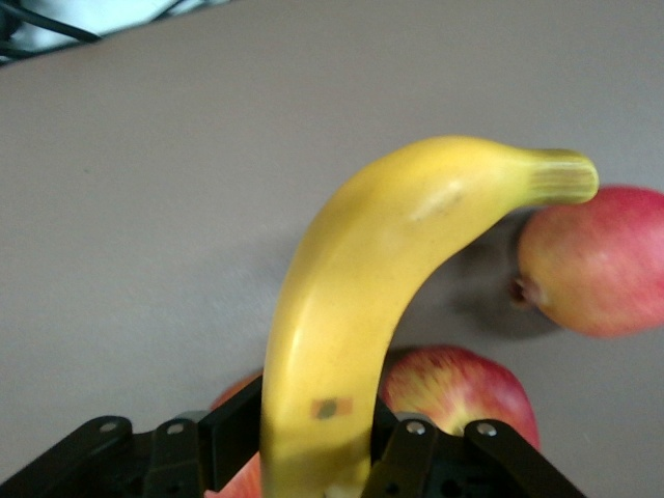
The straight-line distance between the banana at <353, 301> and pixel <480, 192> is 4.6 centimeters.
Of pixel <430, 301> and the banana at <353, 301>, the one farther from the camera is pixel <430, 301>.
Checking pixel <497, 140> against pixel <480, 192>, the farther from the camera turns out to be pixel <497, 140>.
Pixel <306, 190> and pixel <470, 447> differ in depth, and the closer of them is pixel <470, 447>.
